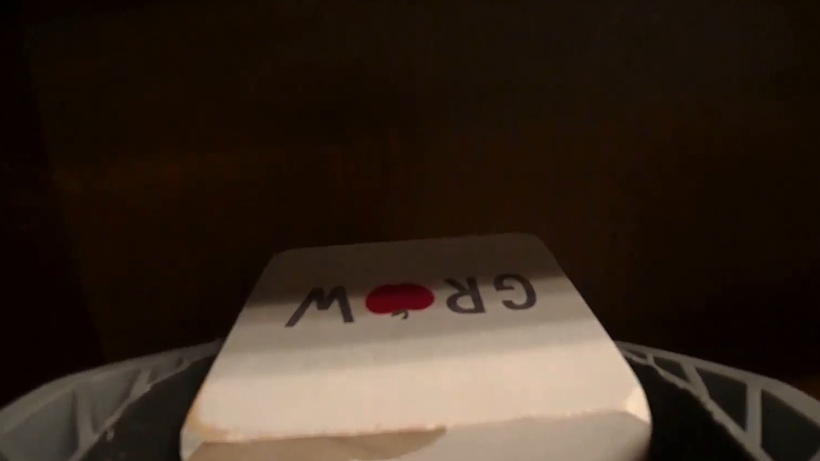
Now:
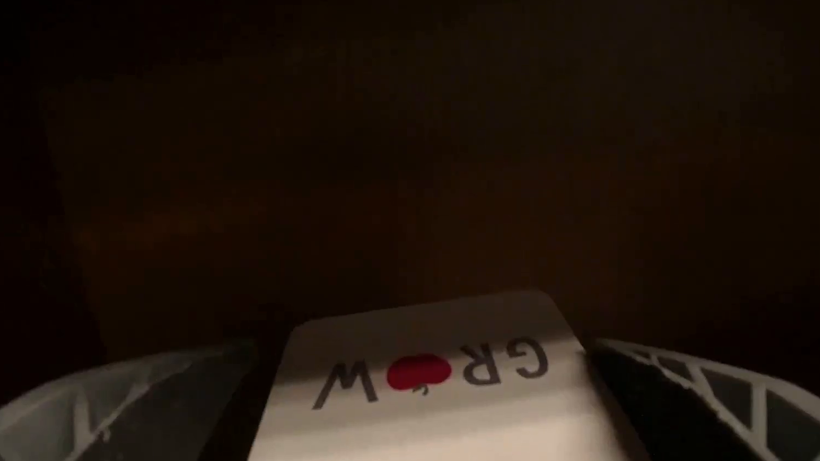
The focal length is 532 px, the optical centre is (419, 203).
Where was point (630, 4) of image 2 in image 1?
out of view
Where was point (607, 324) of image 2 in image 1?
[601, 301]
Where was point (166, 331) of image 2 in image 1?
[148, 279]
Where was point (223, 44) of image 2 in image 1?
out of view
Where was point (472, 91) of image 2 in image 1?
[471, 48]
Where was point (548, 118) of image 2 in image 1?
[547, 80]
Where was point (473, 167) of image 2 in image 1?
[468, 126]
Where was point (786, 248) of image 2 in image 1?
[780, 229]
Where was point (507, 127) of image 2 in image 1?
[505, 87]
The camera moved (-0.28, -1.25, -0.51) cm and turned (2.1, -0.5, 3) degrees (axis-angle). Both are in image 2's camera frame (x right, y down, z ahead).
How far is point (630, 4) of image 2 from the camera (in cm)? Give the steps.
In image 1: out of view, so can't triangulate
Depth by eye: about 27.7 cm
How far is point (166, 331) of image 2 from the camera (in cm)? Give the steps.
In image 1: (148, 279)
Lens distortion: too large to triangulate
Depth by eye: about 30.4 cm
